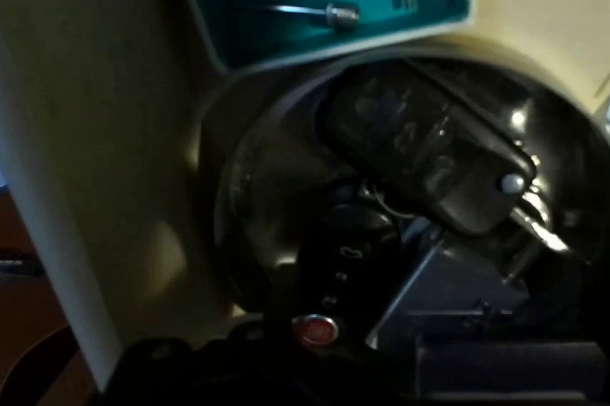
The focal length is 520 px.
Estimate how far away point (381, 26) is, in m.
0.14
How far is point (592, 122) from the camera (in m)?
0.14
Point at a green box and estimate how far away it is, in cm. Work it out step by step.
Location: (285, 35)
Edge pixels: (202, 15), (466, 15)
Apparent size = 466 − 202 = 264 px
Real size ≈ 6.8 cm
Distance from the camera = focal length × real size ÷ apparent size = 520 × 6.8 ÷ 264 = 13.4 cm
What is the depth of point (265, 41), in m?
0.15
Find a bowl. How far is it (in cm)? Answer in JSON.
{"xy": [278, 145], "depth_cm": 16.6}
